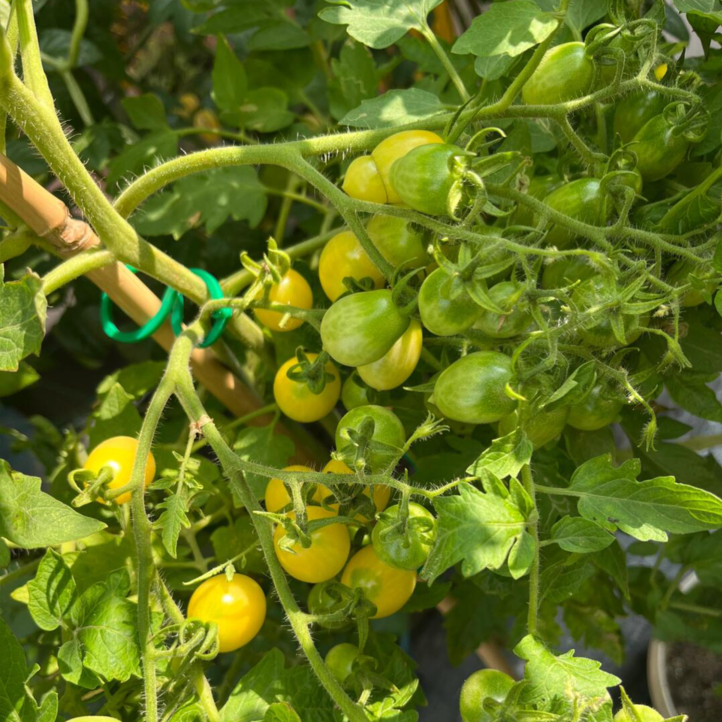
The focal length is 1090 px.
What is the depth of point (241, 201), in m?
0.474
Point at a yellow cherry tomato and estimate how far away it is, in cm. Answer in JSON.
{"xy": [230, 609], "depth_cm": 36.1}
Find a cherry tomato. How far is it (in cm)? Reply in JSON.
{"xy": [362, 327], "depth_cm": 32.2}
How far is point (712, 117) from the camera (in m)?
0.359
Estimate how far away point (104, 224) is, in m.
0.356
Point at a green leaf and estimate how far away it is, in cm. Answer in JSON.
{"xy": [204, 203], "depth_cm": 47.1}
